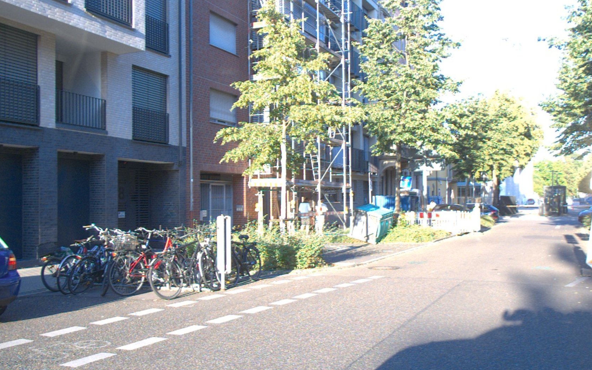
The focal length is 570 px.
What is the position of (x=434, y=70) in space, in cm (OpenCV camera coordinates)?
(545, -428, 2234)

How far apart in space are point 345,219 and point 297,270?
595 inches

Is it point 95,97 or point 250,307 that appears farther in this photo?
point 95,97

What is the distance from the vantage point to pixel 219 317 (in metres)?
8.00

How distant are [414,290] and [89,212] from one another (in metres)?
10.8

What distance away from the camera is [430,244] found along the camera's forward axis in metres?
21.8

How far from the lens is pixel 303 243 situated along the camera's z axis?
45.3 feet

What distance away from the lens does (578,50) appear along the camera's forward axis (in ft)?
45.0

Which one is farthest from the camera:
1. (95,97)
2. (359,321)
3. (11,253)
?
(95,97)

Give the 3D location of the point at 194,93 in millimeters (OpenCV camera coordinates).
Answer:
(-3643, -3120, 20555)

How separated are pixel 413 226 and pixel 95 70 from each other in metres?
14.3

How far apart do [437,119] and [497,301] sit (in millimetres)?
15152

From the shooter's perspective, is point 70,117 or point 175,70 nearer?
point 70,117

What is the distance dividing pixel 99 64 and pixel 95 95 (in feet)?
2.81

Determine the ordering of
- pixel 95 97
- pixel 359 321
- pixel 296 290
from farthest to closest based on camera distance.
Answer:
pixel 95 97 → pixel 296 290 → pixel 359 321

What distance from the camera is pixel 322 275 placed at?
12.5m

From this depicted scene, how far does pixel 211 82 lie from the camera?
21551 mm

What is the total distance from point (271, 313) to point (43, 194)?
360 inches

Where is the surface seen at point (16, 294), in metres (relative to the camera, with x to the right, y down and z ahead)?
(-3.81, 1.42, 7.83)

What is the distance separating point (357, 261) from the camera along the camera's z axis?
15.6m

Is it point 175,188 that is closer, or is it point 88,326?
point 88,326

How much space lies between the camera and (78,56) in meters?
17.2

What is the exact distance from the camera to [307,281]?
11589 mm
